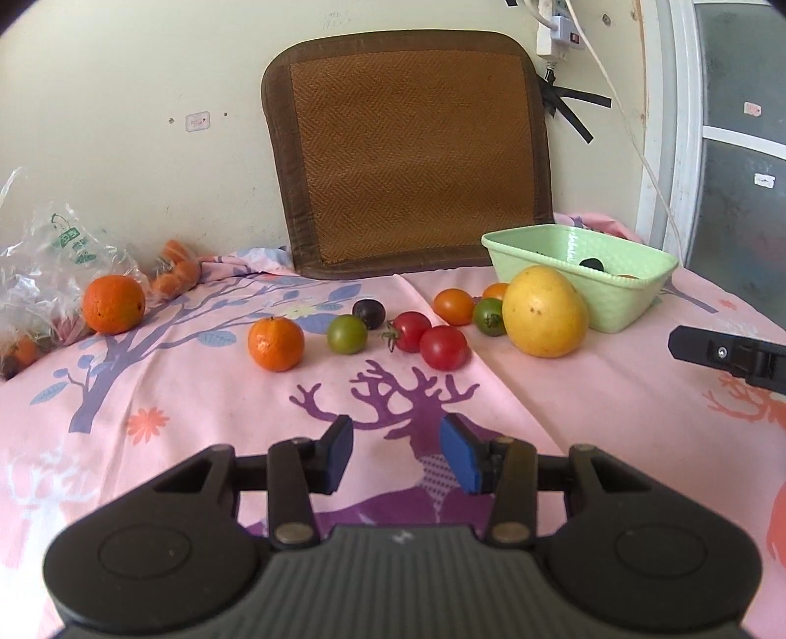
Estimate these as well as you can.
For my lab report, what is the width of the green tomato at (348,334) in centimetres? A rough figure will do. Digits only.
=> 3
